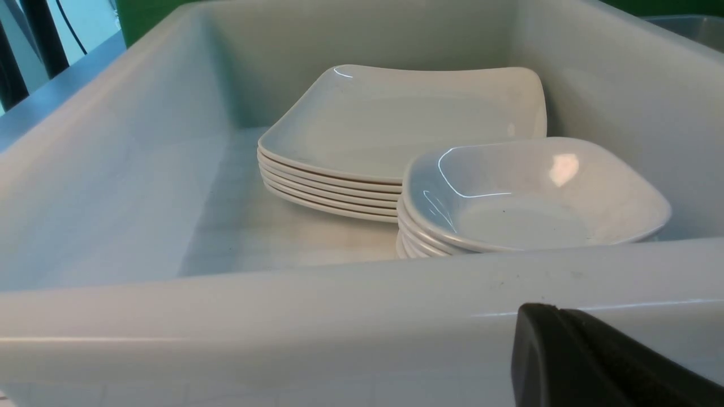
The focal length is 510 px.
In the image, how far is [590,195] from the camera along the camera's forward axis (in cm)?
28.4

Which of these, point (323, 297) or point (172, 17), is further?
point (172, 17)

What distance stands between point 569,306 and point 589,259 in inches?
0.82

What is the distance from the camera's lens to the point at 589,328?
102 millimetres

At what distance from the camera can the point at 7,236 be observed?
20.9 centimetres

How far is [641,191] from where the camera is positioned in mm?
261

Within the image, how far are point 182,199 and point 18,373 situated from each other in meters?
0.279

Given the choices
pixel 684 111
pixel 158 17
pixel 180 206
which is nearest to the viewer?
pixel 684 111

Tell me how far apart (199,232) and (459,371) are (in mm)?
326

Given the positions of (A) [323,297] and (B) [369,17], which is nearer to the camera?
(A) [323,297]

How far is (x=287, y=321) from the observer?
131mm

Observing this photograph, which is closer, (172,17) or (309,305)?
(309,305)

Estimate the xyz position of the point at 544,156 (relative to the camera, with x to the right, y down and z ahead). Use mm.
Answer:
(107, -32, 305)

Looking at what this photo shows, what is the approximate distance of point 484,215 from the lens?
29.2 centimetres

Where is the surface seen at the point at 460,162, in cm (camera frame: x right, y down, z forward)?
(5.7, -2.8, 30.4)

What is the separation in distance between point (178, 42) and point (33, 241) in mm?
276

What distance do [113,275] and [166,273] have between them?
0.069m

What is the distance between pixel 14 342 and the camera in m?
0.131

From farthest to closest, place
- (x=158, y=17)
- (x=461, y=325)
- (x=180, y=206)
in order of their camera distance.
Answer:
(x=158, y=17) > (x=180, y=206) > (x=461, y=325)

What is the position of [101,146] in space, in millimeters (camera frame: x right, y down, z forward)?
(-151, -37, 295)

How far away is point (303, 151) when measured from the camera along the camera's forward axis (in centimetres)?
43.8

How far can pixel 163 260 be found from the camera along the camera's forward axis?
0.356m

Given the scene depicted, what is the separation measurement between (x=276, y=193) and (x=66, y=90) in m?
0.511
